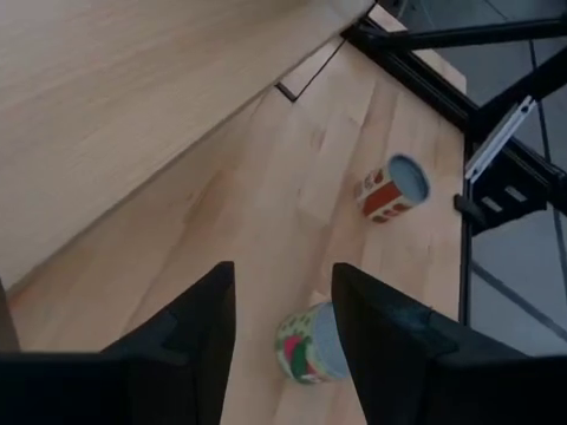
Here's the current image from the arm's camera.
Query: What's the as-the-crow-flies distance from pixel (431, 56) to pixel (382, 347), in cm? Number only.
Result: 78.8
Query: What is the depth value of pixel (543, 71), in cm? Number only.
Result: 59.8
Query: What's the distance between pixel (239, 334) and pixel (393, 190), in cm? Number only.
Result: 22.9
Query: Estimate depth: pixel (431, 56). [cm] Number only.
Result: 74.7
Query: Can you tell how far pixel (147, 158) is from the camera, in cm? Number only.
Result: 17.6
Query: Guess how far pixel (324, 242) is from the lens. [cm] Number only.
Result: 41.3
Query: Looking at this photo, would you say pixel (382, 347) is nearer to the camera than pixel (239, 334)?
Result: yes
